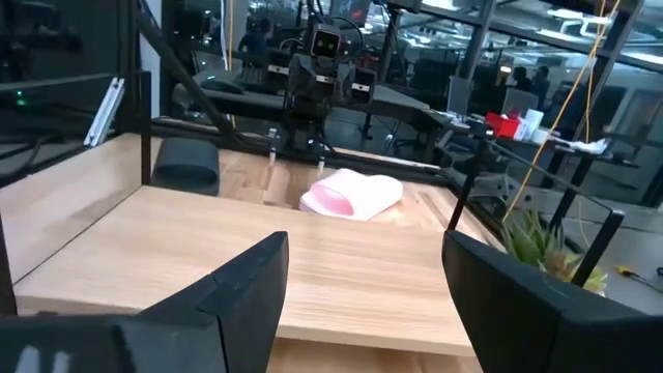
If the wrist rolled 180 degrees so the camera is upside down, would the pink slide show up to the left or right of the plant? right
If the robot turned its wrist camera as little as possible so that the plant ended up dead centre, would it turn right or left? right
